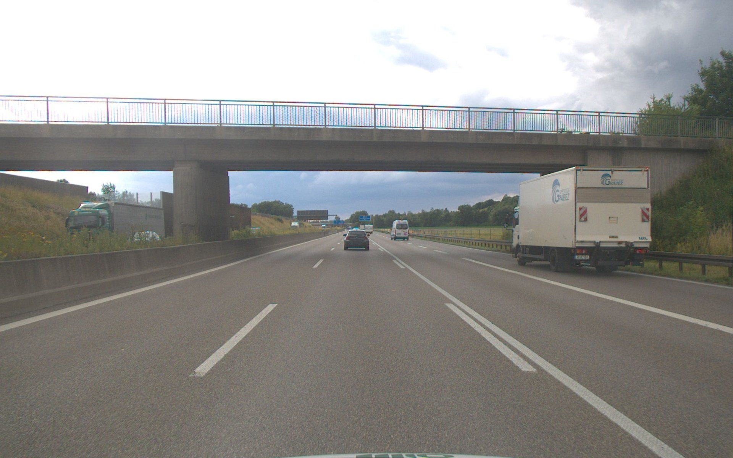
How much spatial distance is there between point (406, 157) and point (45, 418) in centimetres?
2802

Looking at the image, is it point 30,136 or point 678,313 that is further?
point 30,136

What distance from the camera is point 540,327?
374 inches

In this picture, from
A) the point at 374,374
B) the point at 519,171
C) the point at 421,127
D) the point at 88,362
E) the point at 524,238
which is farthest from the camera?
the point at 519,171

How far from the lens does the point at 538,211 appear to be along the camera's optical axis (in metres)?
23.8

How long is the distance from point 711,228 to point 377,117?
1567 centimetres

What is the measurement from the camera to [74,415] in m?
5.09

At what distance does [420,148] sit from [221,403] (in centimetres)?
2785

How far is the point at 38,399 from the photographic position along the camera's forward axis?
5.55m

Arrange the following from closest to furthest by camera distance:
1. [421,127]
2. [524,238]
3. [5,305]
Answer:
[5,305]
[524,238]
[421,127]

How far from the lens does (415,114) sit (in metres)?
31.2

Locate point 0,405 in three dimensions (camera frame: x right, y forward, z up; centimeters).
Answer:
(-323, 535, -149)

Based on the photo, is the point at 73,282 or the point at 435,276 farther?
the point at 435,276

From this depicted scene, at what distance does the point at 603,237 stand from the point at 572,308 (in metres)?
8.33

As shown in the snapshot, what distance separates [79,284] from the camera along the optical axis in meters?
13.3

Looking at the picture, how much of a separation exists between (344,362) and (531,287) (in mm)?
10055

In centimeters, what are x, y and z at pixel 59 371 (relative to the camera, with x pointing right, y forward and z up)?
(-336, 662, -150)

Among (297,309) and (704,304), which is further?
(704,304)

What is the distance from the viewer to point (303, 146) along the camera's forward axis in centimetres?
3108

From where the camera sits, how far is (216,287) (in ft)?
53.2

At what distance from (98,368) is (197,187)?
937 inches

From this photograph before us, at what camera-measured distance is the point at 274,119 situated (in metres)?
29.7

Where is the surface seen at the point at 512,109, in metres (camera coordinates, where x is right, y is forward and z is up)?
(7.32, 32.31, 5.80)
